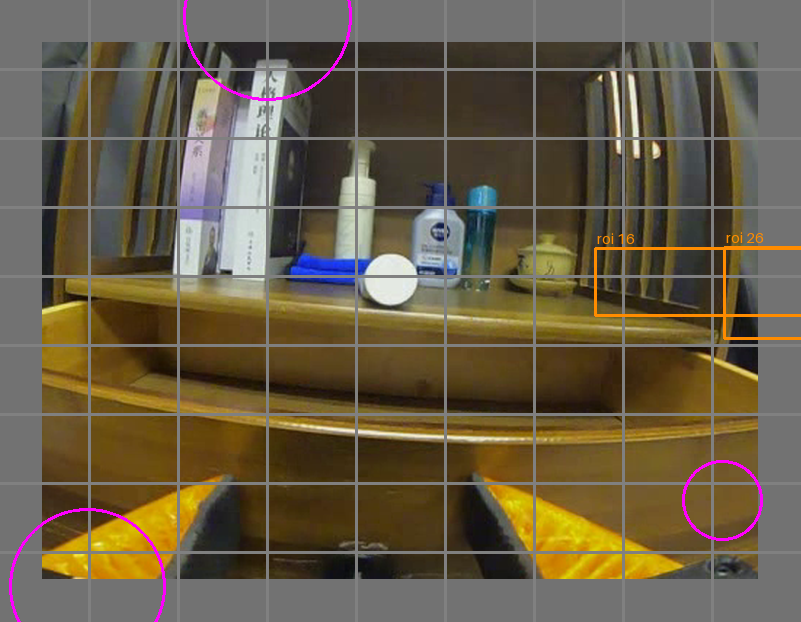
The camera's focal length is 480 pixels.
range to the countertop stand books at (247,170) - 43.4 centimetres
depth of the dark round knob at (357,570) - 13.1 centimetres
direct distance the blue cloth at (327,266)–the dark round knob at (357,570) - 39.4 centimetres
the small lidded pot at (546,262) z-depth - 56.6 centimetres
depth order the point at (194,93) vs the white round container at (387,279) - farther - The point at (194,93)
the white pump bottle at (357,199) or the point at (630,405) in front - The point at (630,405)
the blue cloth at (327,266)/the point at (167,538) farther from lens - The blue cloth at (327,266)
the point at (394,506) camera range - 14.0 centimetres
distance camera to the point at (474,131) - 64.0 centimetres
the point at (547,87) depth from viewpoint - 62.9 centimetres
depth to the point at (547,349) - 46.2 centimetres
